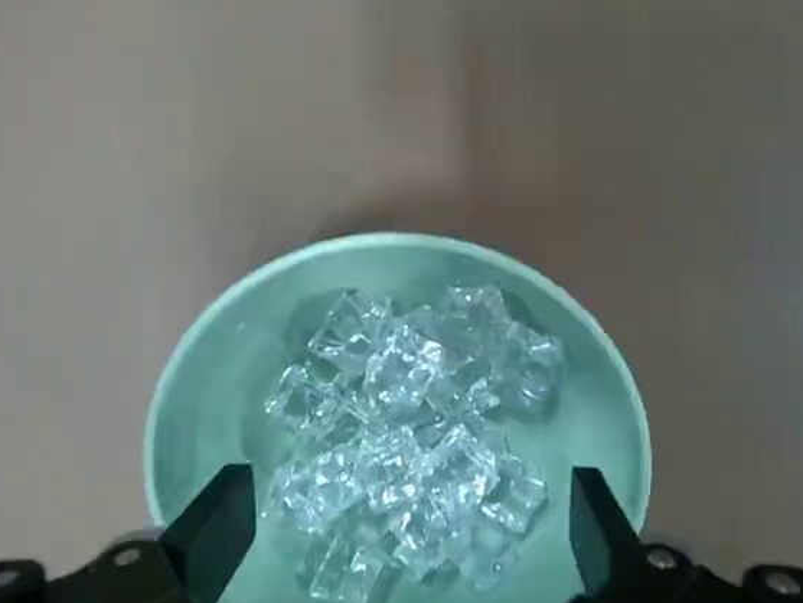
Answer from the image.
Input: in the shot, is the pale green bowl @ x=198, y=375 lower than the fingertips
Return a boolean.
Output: false
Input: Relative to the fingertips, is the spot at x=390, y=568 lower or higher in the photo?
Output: lower
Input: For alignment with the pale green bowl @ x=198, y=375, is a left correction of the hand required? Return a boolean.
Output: true
